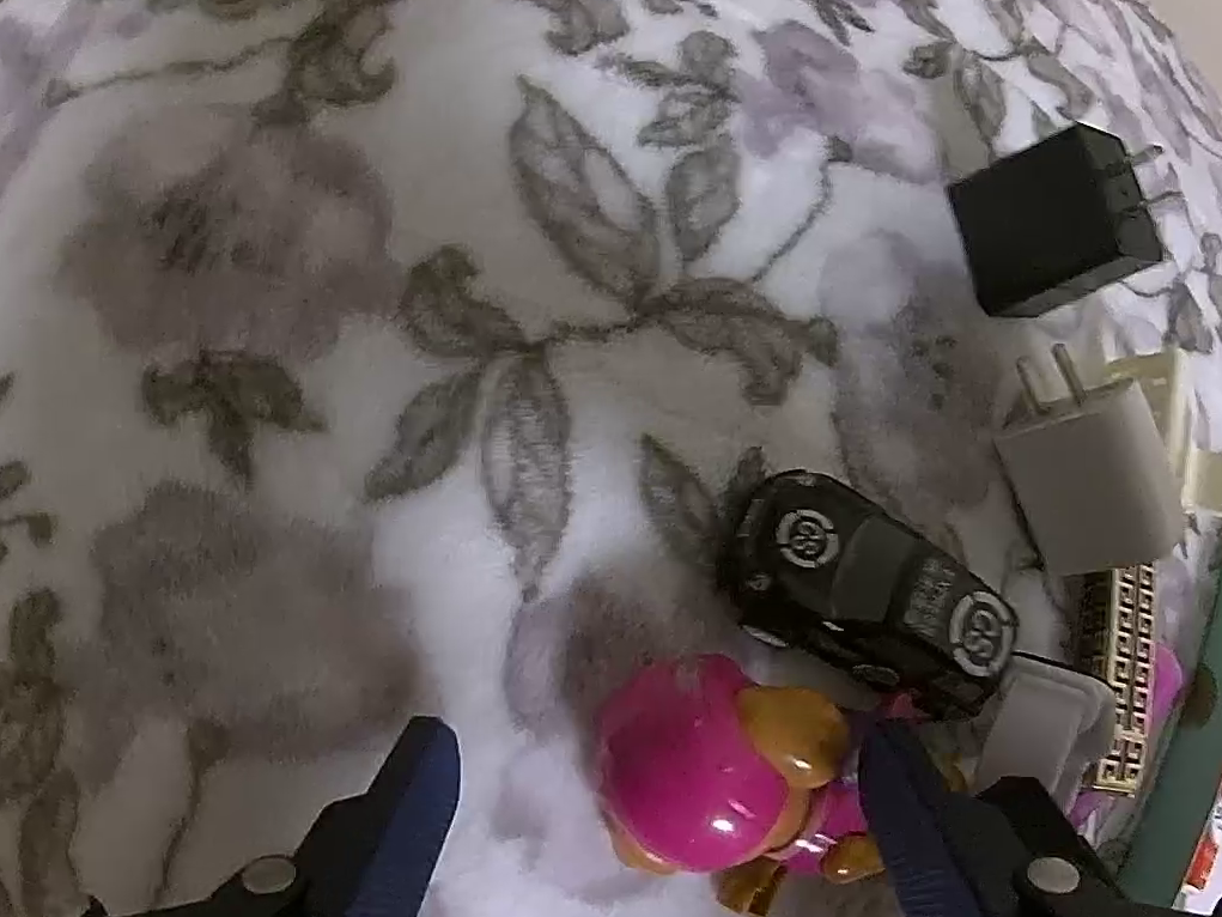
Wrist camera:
grip width for the black toy car (mm) ... 34
the floral blanket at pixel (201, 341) range from camera (mm) ... 114
